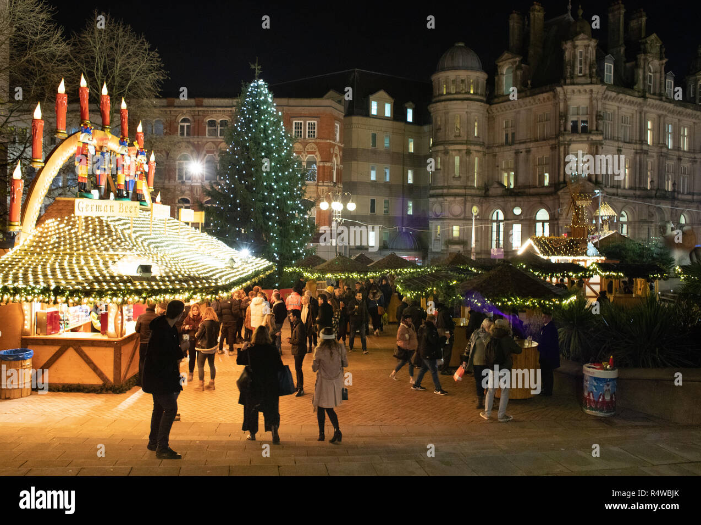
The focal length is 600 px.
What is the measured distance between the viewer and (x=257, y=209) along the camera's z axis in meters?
33.7

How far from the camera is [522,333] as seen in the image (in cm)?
1410

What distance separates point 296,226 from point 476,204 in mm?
22443

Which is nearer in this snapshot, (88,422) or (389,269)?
(88,422)

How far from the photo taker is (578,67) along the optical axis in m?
46.9

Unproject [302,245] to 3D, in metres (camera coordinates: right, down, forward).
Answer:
(-2.86, -0.99, 35.49)

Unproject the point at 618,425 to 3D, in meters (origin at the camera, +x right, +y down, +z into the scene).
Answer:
(4.57, 2.78, 10.28)

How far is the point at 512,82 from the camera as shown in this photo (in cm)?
5181

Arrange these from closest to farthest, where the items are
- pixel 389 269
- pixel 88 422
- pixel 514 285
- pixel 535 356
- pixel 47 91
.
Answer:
pixel 88 422
pixel 535 356
pixel 514 285
pixel 47 91
pixel 389 269

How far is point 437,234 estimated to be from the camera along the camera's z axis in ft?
172

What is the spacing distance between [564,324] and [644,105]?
43707 millimetres

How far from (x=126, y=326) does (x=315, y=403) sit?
604cm

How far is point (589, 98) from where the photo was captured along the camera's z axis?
154 feet

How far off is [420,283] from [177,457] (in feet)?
47.3

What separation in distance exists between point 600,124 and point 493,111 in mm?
9857

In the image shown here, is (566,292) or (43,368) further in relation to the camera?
(566,292)

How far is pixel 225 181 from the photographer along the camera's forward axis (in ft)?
115

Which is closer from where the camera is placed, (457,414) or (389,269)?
(457,414)

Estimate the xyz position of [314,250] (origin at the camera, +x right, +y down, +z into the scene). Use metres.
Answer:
(-2.31, -0.80, 38.90)

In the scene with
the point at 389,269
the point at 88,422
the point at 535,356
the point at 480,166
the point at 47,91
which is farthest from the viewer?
the point at 480,166

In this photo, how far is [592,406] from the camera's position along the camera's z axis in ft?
35.6

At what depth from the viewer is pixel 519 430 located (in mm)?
9897

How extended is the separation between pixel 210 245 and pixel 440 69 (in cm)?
3869
